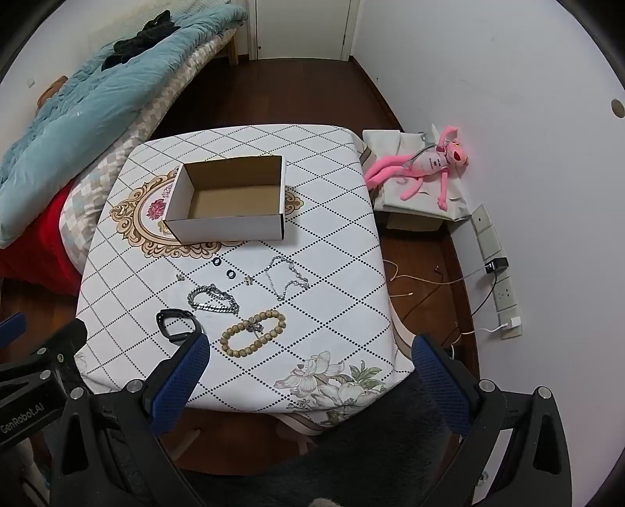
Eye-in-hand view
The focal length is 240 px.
- In the actual world, the spot at pixel (444, 295) is how far from the spot at pixel (349, 240)? Report lengths in inches. Answer in JSON.
- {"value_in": 25.5}
- distance from the spot at pixel (417, 263) to the spot at pixel (262, 250)? Report lengths in inches. Answer in JSON.
- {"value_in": 27.2}
- Distance of the spot at pixel (316, 59) from the lens? Report lengths in inches. Answer in JSON.
- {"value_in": 64.1}
